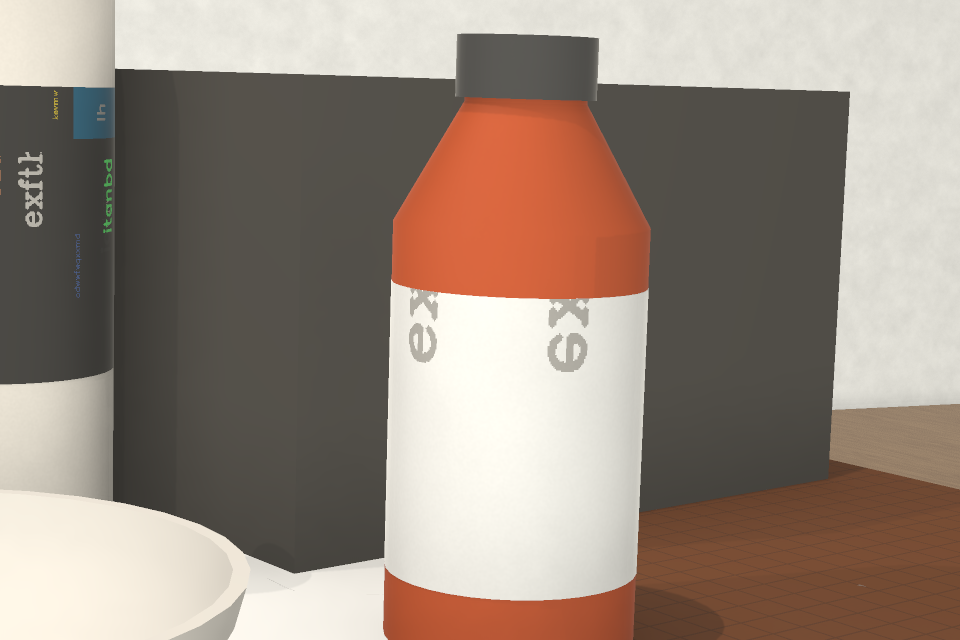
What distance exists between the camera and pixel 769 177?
1.750 feet

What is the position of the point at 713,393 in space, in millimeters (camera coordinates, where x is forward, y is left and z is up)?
(529, -68, -21)

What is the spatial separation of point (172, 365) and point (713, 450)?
0.527ft

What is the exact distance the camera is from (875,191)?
4.701 metres

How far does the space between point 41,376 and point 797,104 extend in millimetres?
232

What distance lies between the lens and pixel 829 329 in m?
0.559

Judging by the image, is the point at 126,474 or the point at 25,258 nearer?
the point at 25,258

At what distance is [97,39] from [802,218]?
8.43 inches

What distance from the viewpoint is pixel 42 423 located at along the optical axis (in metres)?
0.465

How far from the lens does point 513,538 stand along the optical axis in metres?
0.369

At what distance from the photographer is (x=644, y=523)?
0.504 meters

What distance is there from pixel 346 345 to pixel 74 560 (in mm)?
106

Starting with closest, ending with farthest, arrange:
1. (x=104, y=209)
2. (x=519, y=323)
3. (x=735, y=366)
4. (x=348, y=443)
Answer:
(x=519, y=323) → (x=348, y=443) → (x=104, y=209) → (x=735, y=366)

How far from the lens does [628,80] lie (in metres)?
4.389

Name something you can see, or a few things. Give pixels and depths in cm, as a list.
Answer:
- bottle (516, 362): 36.4 cm

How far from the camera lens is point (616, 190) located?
37.5cm

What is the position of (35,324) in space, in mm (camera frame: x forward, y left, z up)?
(461, 113, -1)
